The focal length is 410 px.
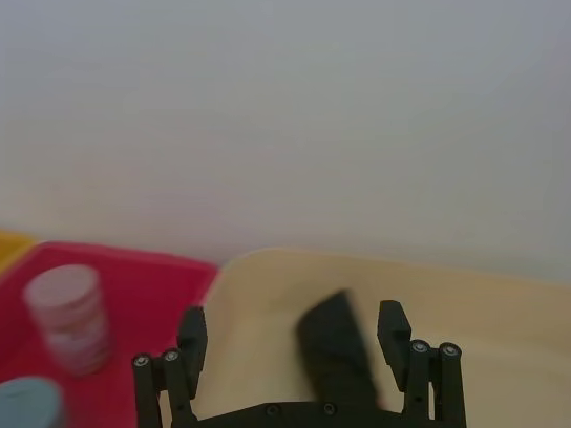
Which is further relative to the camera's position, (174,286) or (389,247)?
(389,247)

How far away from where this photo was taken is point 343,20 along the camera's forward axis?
1.088ft

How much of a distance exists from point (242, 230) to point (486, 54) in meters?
0.281

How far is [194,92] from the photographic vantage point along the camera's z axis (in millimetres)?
380

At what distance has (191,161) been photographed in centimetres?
42.2

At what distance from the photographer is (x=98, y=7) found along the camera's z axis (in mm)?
354

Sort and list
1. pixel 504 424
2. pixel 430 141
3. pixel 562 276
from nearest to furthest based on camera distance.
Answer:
pixel 504 424 → pixel 430 141 → pixel 562 276

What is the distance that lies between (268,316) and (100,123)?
257 mm

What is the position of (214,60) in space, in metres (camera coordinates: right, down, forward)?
(-0.062, -0.133, 0.360)

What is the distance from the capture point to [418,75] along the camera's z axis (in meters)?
0.347

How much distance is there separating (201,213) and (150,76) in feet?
0.498

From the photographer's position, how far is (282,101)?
37.5cm

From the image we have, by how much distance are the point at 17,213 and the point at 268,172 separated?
33.1 centimetres

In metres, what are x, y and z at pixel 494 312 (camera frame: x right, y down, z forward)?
(0.186, 0.088, 0.370)

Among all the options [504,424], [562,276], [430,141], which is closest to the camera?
[504,424]

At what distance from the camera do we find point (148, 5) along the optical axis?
348mm

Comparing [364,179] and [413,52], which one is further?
[364,179]

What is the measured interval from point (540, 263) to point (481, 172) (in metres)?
0.129

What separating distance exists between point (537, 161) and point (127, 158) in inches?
15.58

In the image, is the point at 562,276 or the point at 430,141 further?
the point at 562,276

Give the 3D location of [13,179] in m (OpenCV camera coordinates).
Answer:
(-0.323, -0.040, 0.476)

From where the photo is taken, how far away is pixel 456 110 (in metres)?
0.358

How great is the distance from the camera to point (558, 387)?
1.161 feet
